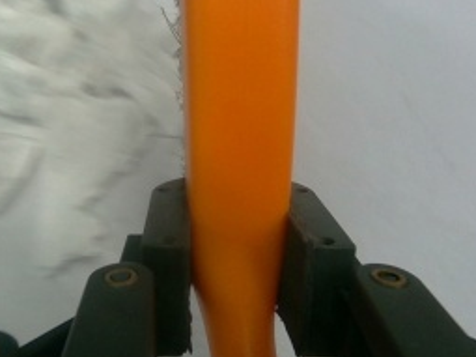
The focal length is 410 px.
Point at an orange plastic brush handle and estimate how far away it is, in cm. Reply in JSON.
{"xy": [239, 2], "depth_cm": 7.5}
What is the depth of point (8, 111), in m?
0.208
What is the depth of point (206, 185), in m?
0.085
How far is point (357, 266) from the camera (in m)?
0.075
